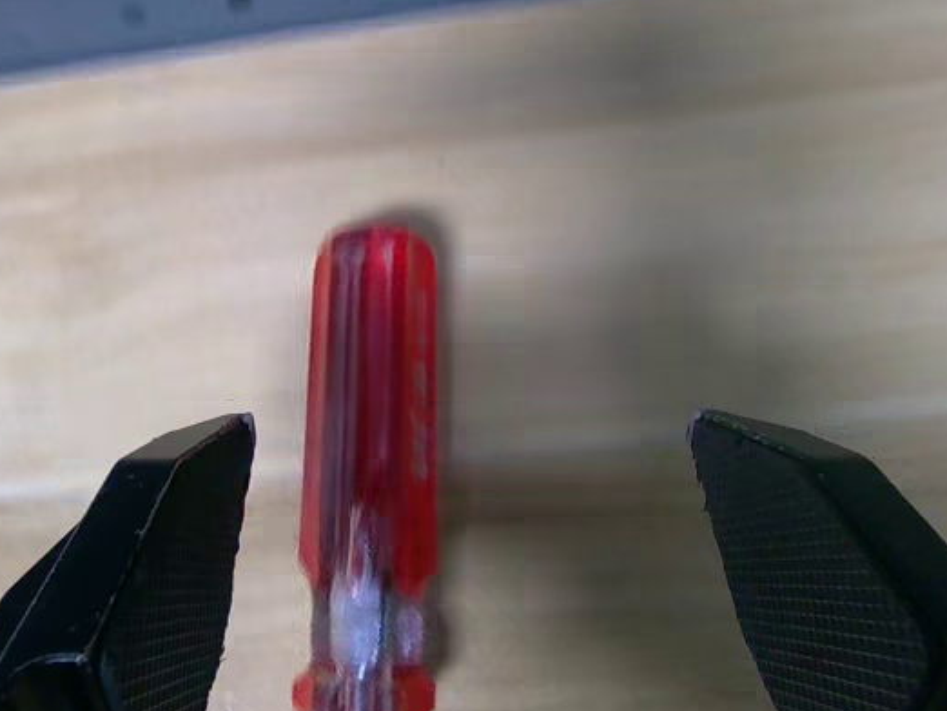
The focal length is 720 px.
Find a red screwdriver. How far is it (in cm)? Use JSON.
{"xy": [365, 688], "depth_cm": 11.6}
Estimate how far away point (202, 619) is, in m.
0.08
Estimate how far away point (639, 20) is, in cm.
16.5
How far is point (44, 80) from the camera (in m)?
0.19
